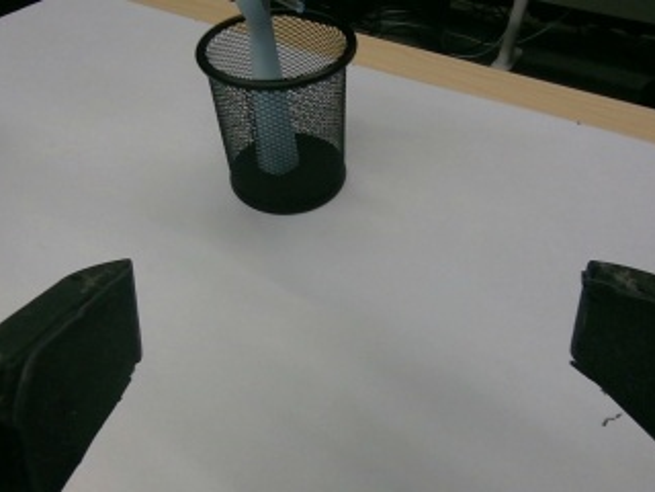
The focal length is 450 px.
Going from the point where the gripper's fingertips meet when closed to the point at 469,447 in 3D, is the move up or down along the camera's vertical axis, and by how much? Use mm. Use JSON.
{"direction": "down", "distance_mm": 85}

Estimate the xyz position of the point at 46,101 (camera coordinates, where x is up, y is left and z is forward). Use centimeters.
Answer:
(12.8, 25.0, 38.5)

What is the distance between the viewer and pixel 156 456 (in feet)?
0.658

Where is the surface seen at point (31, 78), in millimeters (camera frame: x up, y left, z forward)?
(158, 280, 409)

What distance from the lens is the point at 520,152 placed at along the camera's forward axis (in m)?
0.335

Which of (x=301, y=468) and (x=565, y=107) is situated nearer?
(x=301, y=468)

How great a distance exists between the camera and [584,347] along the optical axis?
0.285 ft

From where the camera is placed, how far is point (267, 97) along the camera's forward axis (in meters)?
0.229

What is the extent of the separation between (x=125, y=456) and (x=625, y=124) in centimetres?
45.3

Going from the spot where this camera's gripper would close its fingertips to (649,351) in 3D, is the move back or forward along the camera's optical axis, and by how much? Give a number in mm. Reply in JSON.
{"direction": "back", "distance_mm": 39}

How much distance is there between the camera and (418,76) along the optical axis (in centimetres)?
44.5

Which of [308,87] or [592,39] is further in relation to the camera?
[592,39]

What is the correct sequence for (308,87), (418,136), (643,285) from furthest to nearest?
(418,136) → (308,87) → (643,285)

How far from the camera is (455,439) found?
206 mm

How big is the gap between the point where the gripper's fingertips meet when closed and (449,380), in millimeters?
138

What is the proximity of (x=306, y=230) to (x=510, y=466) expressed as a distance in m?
0.169

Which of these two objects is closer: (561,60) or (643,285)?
(643,285)

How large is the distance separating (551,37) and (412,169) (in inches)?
72.85

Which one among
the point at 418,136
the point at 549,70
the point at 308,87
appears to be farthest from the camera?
the point at 549,70

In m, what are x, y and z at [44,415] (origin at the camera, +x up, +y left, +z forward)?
(-0.023, 0.038, 0.058)

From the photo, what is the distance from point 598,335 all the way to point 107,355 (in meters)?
0.087

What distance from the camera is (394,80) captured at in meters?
0.400

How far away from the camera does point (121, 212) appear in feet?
0.981

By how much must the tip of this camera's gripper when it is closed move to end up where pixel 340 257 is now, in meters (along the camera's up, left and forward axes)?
(-0.001, -0.003, 0.161)

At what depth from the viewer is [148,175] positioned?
32.2cm

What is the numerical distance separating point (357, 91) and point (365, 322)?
0.229 m

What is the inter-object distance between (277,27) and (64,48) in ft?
0.990
